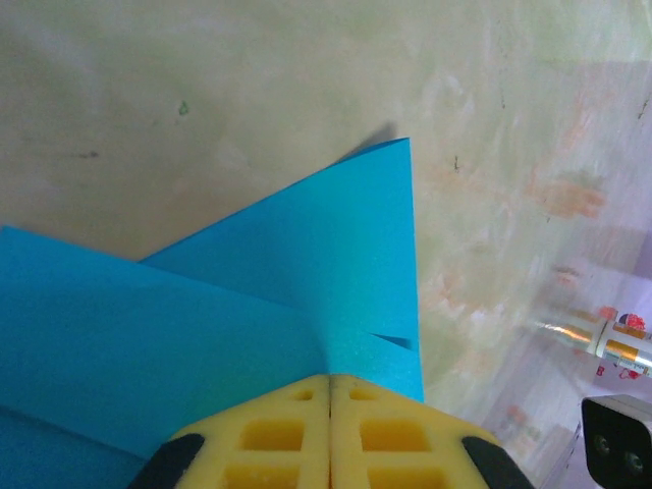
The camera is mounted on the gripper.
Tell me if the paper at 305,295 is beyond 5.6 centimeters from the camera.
yes
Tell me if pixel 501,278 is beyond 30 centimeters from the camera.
no
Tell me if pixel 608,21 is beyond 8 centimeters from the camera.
yes
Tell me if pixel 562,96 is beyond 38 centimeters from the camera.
no
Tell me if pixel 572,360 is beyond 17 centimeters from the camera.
yes
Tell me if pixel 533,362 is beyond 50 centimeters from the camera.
no
